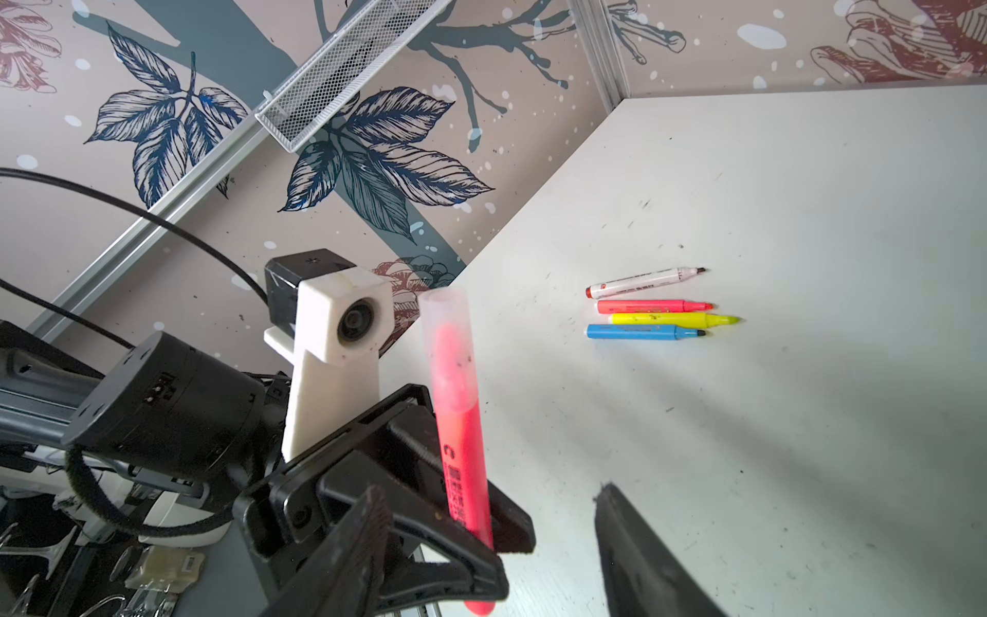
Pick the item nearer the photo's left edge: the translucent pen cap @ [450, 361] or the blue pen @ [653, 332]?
The translucent pen cap.

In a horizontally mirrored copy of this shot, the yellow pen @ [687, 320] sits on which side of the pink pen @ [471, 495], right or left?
Left.

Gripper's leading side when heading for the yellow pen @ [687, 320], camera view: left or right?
Right.

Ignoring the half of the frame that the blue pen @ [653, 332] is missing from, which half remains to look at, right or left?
Right.

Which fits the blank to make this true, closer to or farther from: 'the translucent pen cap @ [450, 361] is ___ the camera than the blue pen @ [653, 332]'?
Closer to.

